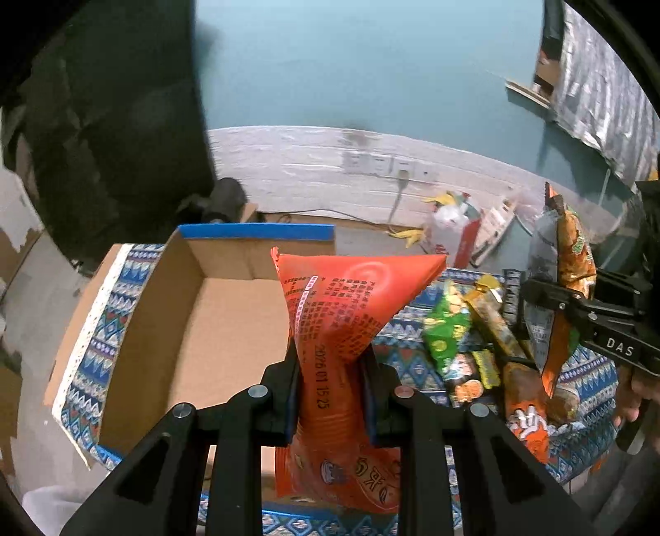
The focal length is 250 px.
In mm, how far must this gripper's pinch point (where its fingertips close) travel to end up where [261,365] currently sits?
208

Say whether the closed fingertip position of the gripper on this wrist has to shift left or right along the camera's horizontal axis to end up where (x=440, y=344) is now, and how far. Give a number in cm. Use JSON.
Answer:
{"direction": "right", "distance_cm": 13.4}

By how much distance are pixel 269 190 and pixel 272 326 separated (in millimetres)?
740

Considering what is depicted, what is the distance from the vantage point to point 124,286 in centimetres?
36.3

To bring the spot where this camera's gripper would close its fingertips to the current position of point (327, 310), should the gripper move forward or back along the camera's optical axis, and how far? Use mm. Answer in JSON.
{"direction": "back", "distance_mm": 39}

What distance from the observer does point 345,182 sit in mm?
884

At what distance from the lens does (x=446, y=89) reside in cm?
55.6

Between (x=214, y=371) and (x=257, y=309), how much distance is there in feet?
0.361

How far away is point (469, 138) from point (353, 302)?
892mm

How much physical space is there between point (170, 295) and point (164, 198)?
1.665ft

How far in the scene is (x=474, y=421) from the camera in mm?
59

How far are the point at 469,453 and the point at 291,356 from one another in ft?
0.242

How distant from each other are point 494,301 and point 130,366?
1.666ft

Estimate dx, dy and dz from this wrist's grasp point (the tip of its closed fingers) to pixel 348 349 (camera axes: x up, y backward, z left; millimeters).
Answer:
(8, 39, -8)

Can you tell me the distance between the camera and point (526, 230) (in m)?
0.692

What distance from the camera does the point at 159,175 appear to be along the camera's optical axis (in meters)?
0.564

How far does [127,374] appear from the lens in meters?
0.190

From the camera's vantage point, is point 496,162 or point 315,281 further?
point 496,162

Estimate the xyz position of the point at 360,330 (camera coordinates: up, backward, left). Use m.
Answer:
(-0.019, -0.090, -0.012)

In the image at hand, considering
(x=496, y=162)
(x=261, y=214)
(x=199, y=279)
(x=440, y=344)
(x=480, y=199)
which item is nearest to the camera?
(x=440, y=344)

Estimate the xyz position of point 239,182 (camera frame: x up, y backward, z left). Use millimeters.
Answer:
(380, -907, 350)

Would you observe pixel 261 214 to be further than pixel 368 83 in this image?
Yes

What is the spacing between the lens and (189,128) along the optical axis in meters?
0.623

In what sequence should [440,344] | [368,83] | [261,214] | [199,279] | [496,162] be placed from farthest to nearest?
[261,214] > [496,162] > [368,83] > [199,279] > [440,344]

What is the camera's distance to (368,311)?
8.9 cm

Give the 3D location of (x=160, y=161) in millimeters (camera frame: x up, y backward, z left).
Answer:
(332, -546, 478)

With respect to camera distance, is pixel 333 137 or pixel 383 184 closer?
pixel 333 137
